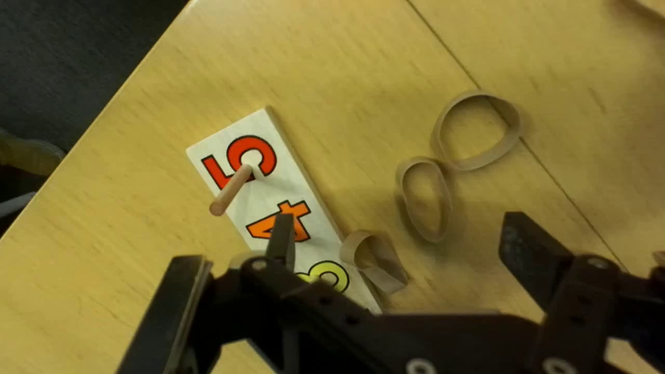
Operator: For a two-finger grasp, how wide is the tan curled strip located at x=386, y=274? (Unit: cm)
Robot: 2.5
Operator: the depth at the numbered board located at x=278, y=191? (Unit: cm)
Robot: 21.6
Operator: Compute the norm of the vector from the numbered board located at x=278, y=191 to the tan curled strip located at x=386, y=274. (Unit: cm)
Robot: 8.4
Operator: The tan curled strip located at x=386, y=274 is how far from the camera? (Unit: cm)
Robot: 23.3
